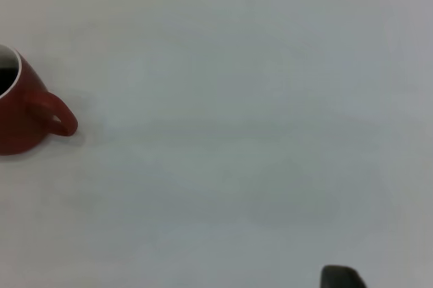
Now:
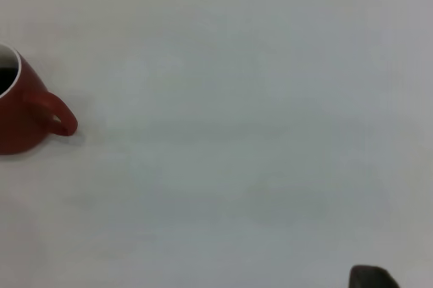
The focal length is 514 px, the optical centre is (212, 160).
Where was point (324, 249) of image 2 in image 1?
[323, 249]
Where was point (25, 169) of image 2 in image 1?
[26, 169]
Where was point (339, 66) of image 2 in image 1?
[339, 67]
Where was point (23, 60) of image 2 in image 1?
[23, 61]
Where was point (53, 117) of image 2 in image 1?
[53, 117]
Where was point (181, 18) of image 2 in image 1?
[181, 18]
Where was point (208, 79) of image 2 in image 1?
[207, 79]
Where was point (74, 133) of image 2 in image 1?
[74, 133]
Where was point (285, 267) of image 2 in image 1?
[284, 267]
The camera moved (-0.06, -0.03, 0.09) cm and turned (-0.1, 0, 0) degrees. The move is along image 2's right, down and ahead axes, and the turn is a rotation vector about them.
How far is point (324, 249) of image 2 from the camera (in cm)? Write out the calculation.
Match in image 1: (323, 249)
Lens distortion: small
Without the rotation = (323, 249) rotated by (0.1, 0, 0) degrees = (323, 248)
Parallax in x = 323 − 324 = -1 px, too small to triangulate
Depth by eye ≈ 49.1 cm
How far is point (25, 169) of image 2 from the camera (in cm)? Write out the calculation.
Match in image 1: (26, 169)
Lens distortion: small
Without the rotation = (26, 169) rotated by (0.1, 0, 0) degrees = (26, 168)
Parallax in x = 26 − 25 = 1 px, too small to triangulate
Depth by eye ≈ 54.4 cm
